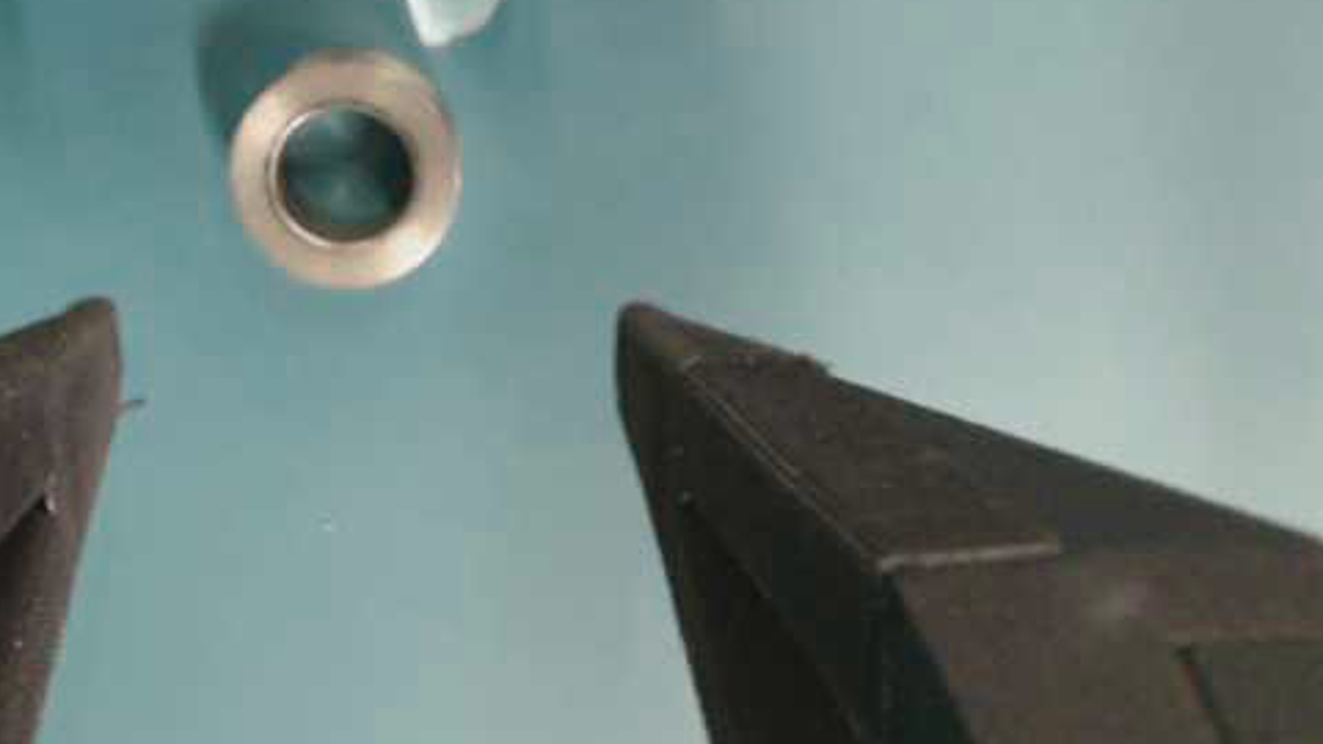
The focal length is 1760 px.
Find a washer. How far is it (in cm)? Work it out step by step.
Pixel: (345, 169)
Edges: (344, 53), (344, 287)
Apparent span = 287 - 53 = 234 px
Physical span ≈ 2.5 cm
Distance from the camera = focal length · physical span / apparent span = 1760 · 2.5 / 234 = 18.8 cm
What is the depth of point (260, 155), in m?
0.181
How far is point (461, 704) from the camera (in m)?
0.210
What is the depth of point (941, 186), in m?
0.190
